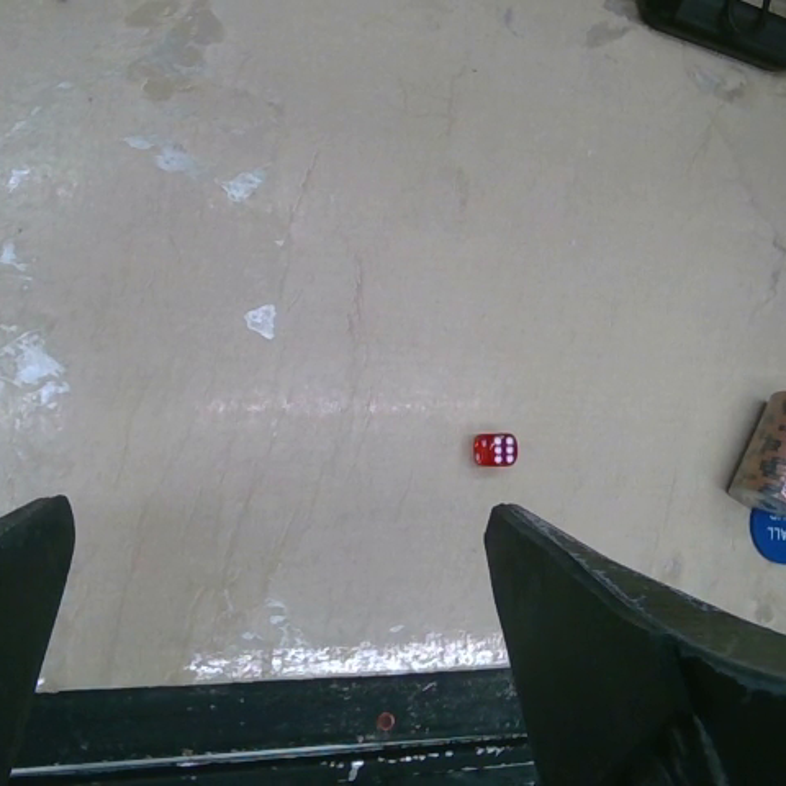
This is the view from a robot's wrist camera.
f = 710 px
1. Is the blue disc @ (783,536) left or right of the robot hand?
right
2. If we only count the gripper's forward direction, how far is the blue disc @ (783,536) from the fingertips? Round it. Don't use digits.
fifteen centimetres
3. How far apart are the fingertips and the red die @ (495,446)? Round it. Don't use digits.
twenty-five centimetres
